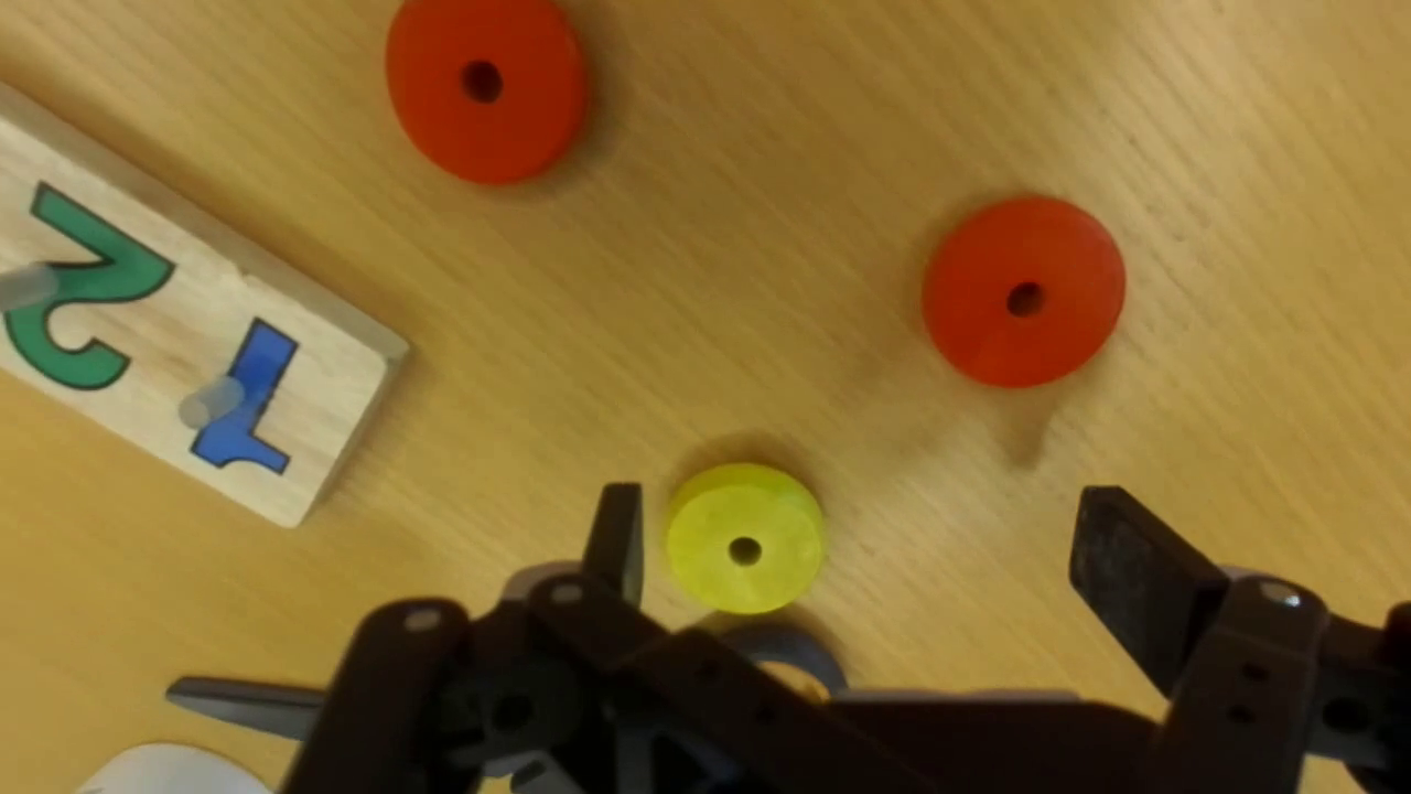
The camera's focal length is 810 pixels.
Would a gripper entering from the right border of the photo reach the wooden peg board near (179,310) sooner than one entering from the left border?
no
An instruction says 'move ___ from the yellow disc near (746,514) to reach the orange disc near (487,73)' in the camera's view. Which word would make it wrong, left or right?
right
